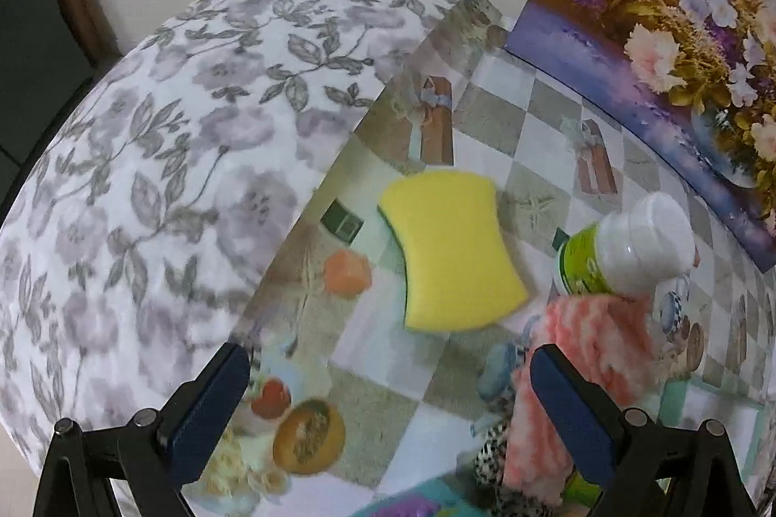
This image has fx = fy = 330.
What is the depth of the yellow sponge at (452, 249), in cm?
20.0
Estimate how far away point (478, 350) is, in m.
0.205
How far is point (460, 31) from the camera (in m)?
0.289
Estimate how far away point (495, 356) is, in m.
0.205
